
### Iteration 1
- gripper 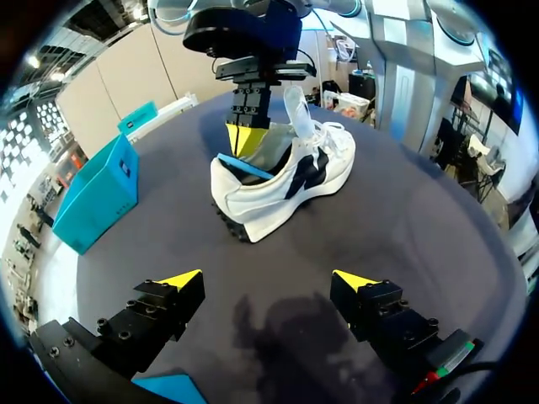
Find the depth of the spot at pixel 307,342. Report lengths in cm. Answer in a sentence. I'd say 16.1 cm.
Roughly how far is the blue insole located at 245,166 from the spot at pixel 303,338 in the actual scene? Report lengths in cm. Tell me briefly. ~21.3 cm
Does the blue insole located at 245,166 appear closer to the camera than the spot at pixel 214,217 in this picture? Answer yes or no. yes

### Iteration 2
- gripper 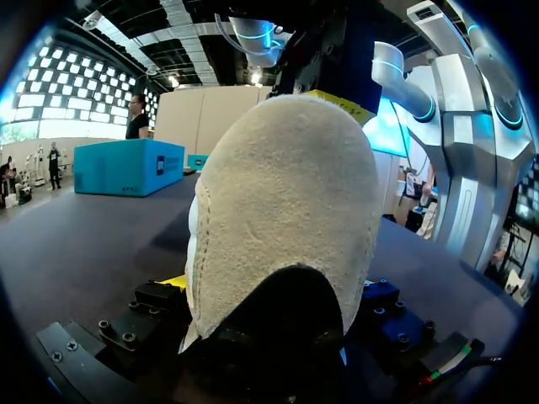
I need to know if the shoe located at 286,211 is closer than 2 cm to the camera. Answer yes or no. no
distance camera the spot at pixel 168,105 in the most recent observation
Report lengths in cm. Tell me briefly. Around 204.4 cm.
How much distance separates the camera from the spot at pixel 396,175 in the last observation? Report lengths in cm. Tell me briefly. Maybe 237.8 cm.
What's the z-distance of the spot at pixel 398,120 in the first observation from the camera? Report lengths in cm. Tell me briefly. Approximately 51.7 cm.
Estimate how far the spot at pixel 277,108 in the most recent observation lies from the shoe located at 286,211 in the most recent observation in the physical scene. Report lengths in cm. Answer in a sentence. It comes to 3.4 cm.
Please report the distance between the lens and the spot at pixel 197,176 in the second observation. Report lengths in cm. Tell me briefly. Around 78.7 cm.
